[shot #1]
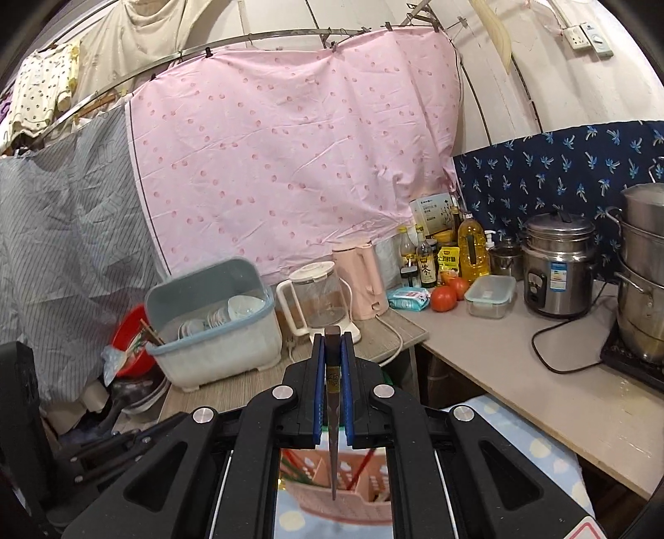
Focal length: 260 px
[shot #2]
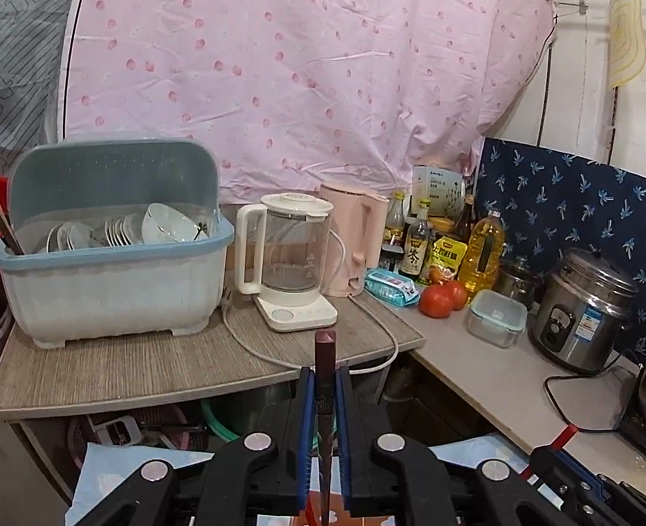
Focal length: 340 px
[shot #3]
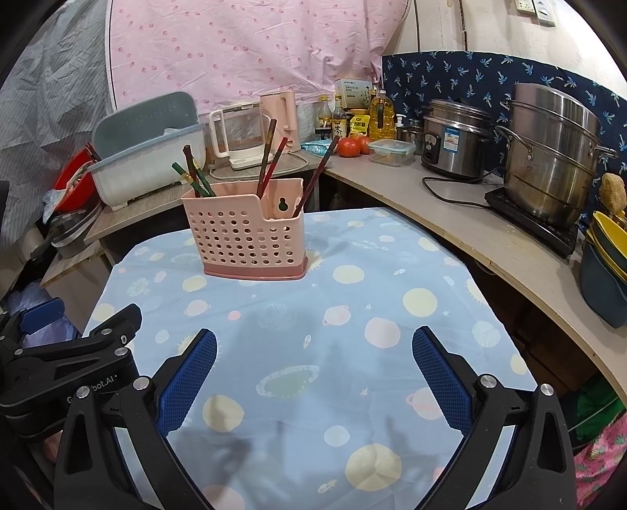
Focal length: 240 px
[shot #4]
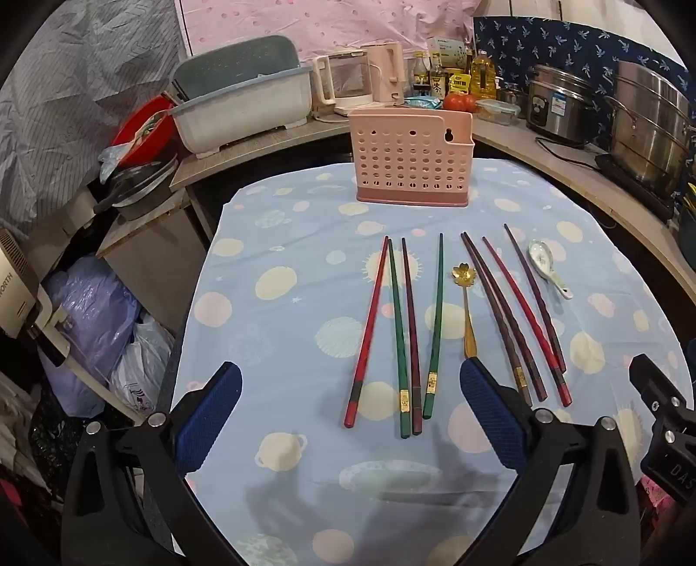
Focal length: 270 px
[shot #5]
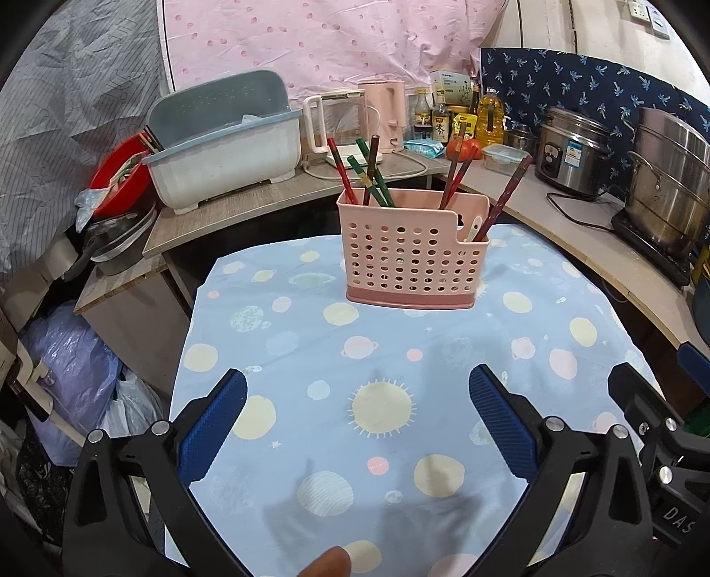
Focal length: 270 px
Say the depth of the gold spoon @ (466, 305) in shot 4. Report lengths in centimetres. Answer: 25.9 centimeters
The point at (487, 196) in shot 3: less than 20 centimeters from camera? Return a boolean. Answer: false
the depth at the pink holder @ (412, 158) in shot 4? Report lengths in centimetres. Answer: 35.9 centimeters
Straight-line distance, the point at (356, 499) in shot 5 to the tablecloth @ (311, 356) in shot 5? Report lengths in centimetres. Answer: 17.7 centimeters
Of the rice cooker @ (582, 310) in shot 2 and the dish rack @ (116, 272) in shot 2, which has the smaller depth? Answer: the dish rack
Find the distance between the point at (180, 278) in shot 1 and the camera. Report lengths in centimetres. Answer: 67.3 centimeters
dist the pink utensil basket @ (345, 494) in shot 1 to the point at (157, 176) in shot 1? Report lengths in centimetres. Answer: 98.8 centimeters
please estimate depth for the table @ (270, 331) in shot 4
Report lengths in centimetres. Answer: 26.3 centimeters
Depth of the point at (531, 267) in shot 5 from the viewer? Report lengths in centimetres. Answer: 42.0 centimeters
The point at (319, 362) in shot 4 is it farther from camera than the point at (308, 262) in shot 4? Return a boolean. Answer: false
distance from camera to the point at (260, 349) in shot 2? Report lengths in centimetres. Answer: 55.0 centimeters
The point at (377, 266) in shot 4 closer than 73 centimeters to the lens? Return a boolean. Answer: true
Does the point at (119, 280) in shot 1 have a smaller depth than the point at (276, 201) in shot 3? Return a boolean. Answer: false
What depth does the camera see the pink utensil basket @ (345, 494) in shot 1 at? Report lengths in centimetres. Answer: 22.7 centimeters
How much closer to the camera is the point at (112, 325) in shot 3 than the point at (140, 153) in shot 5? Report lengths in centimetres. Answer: 42.9 centimeters
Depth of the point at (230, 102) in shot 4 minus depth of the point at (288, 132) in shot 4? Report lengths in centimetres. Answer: -11.4 centimeters
